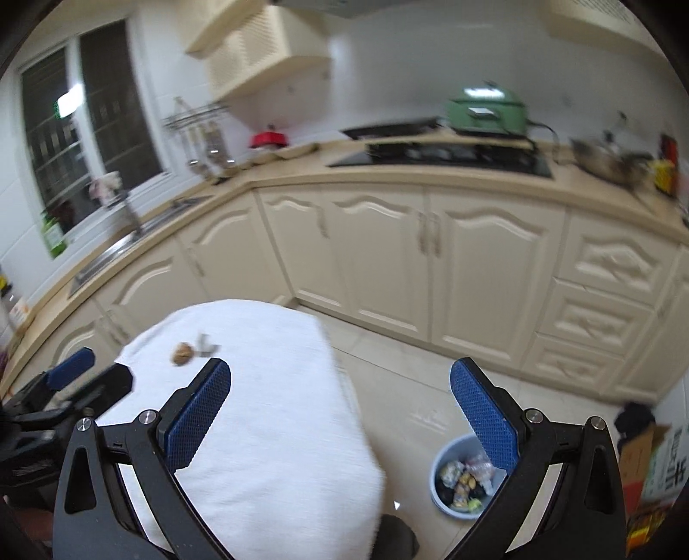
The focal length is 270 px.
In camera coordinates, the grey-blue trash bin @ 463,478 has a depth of 0.58 m.
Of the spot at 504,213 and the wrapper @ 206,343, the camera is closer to the wrapper @ 206,343.
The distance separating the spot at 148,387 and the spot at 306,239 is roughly 0.87 m.
